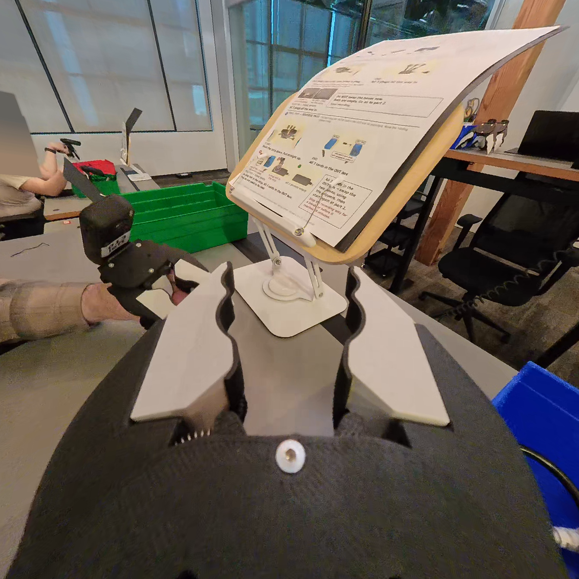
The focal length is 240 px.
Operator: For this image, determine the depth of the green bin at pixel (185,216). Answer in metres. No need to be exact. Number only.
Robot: 0.52
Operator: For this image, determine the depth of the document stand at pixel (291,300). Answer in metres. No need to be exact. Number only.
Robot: 0.46
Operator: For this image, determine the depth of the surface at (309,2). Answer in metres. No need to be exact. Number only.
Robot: 4.32
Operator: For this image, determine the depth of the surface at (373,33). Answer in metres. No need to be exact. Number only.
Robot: 3.22
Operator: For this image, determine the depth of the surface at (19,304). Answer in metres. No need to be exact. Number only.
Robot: 0.32
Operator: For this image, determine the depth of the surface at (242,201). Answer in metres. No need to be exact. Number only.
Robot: 0.39
